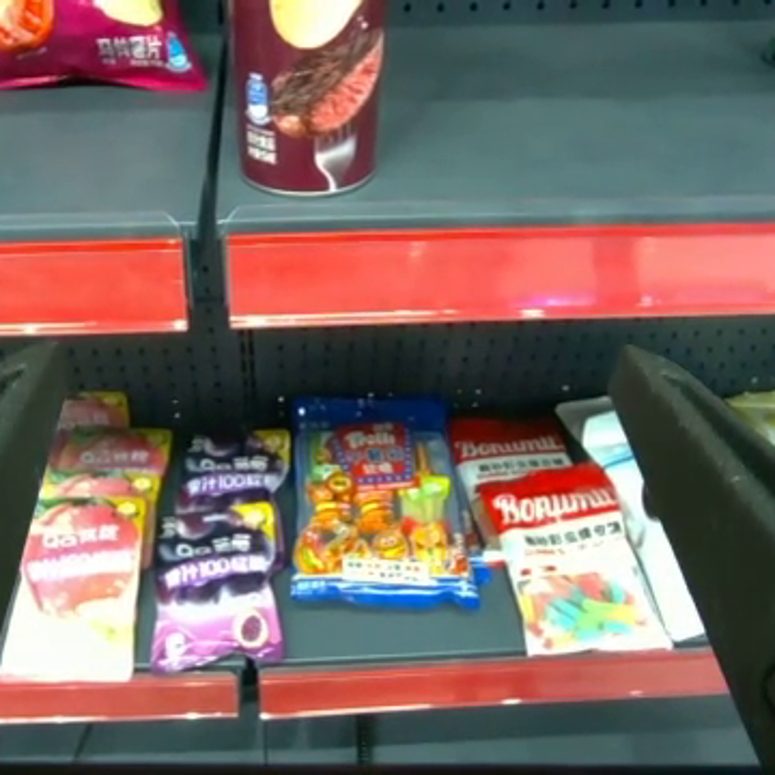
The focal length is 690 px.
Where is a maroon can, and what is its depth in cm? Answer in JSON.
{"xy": [306, 41], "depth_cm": 27.3}
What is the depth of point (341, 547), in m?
0.62
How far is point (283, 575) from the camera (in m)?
0.63
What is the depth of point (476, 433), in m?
0.75
